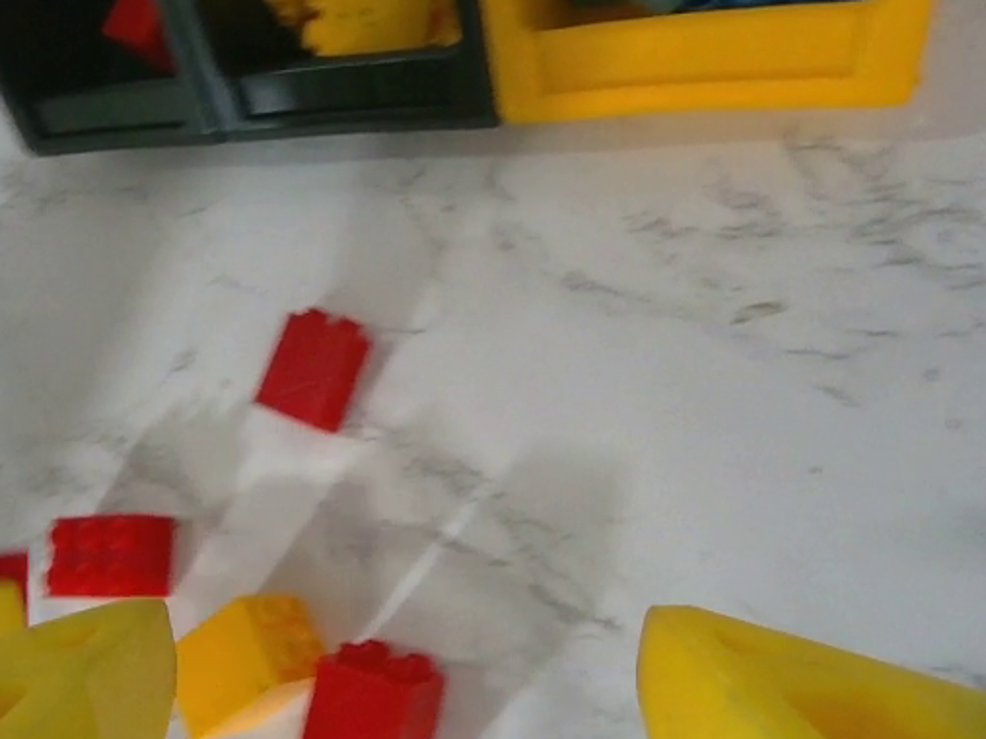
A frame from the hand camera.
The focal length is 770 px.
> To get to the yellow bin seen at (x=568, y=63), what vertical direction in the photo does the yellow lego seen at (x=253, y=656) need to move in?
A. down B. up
B
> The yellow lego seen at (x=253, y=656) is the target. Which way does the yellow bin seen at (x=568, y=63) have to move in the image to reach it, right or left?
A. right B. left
B
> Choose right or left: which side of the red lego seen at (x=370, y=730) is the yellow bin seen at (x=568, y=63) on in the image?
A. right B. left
A
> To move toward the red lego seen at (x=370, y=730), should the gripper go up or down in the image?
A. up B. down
B
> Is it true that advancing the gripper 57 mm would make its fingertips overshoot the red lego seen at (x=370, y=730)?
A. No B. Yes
A
